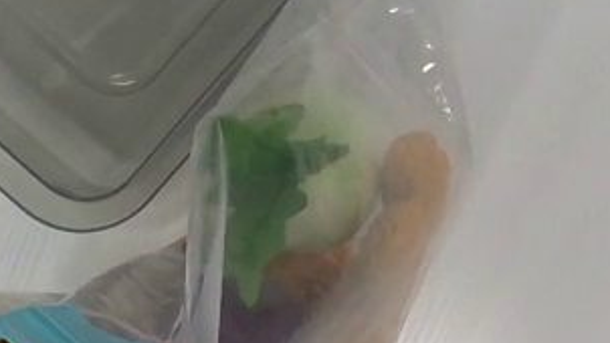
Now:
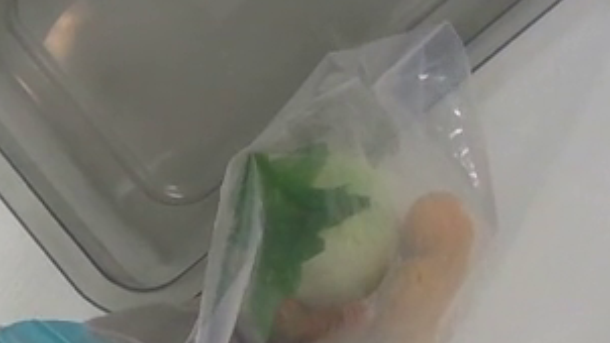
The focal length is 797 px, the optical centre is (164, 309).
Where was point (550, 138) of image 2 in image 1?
out of view
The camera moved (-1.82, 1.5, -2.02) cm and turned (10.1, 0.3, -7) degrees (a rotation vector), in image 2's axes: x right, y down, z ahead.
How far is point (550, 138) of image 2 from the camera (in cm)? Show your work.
In image 1: out of view, so can't triangulate
Depth ≈ 45.1 cm
